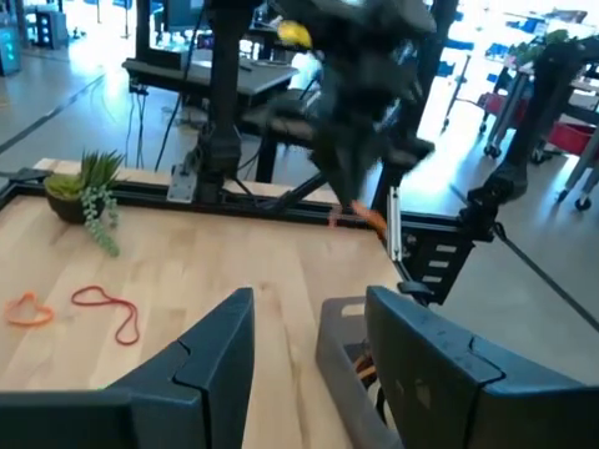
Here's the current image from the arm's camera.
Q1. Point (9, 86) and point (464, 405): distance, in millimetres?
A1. around 4897 millimetres

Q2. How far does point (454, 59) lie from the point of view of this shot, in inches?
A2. around 187.4 inches

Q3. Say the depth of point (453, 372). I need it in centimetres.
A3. around 6.5 centimetres

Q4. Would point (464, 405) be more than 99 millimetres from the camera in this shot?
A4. no

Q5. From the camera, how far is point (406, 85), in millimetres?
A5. around 385 millimetres

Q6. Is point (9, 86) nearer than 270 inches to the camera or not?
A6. yes

